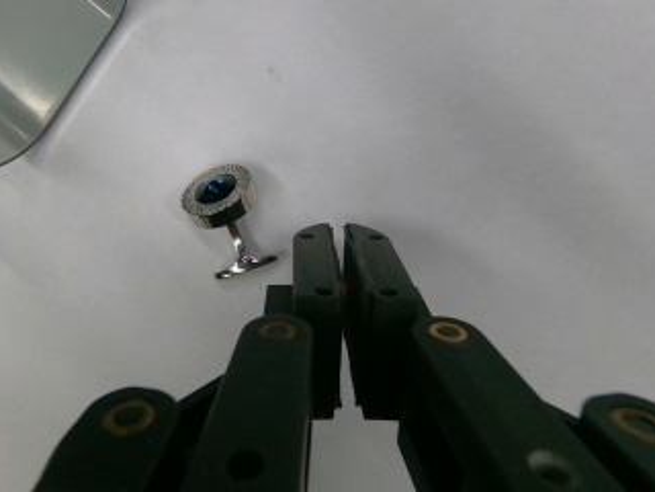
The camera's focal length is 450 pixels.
the spot at pixel [522, 290] distance from the silver cufflink at [222, 210]:
3.2 in.
measured depth of the spot at pixel [633, 302]:
4.8 in.
the spot at pixel [146, 253] depth from viewpoint:
4.6 in.
viewer distance to the silver cufflink at [222, 210]:
3.7 in.
depth reading for the spot at pixel [324, 91]:
4.4 in.
lens-to-spot at pixel [95, 58] distance:
4.2 in.
camera-to-spot at pixel [522, 290] distance:
4.8 in.
